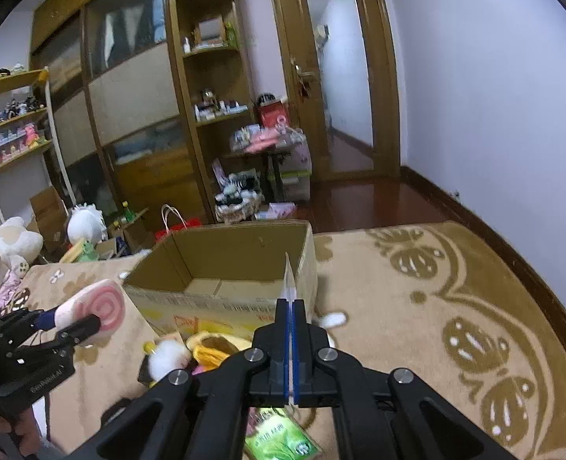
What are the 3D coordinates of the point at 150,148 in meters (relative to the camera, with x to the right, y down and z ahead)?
(-0.872, -0.547, 1.369)

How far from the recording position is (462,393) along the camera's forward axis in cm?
16.7

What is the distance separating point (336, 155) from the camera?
200.5 cm

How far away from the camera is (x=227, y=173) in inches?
62.62

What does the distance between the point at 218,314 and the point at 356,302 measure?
0.19 m

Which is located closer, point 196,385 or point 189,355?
point 196,385

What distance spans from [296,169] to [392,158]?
0.98 m

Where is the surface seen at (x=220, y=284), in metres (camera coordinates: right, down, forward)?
(-0.111, 0.095, 0.415)

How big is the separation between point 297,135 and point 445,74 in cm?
107.5

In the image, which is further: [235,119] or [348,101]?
[348,101]

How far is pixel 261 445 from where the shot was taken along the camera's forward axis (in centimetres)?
15.6

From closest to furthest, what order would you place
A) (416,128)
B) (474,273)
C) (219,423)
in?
1. (219,423)
2. (474,273)
3. (416,128)

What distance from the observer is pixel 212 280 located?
42.6cm

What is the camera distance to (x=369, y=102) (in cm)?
173.5

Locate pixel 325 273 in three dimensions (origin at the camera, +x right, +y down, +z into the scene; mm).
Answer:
(71, 72, 393)

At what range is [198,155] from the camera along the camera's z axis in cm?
130.1

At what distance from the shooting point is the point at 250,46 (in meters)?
1.47

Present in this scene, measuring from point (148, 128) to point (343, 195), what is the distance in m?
1.46

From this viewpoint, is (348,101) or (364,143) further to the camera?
(364,143)

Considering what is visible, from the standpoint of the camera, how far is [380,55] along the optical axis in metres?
1.48

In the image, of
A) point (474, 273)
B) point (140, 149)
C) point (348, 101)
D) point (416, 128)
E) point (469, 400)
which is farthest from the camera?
point (348, 101)

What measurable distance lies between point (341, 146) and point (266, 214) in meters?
1.05

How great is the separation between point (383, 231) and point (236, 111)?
1.19 metres
